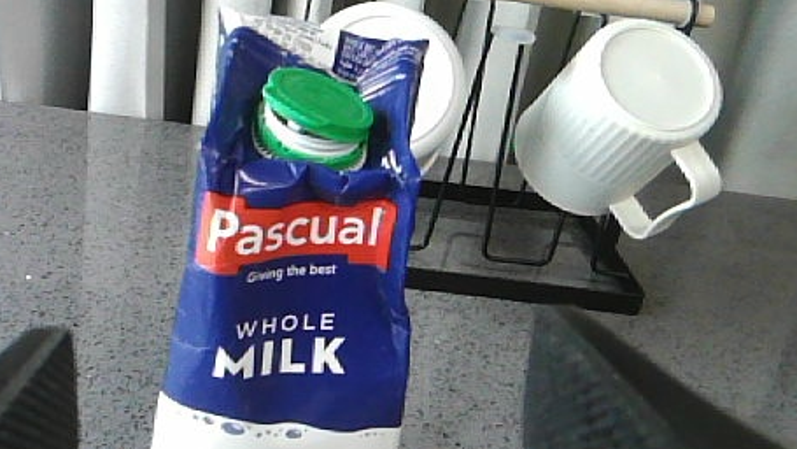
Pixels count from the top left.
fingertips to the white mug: 364mm
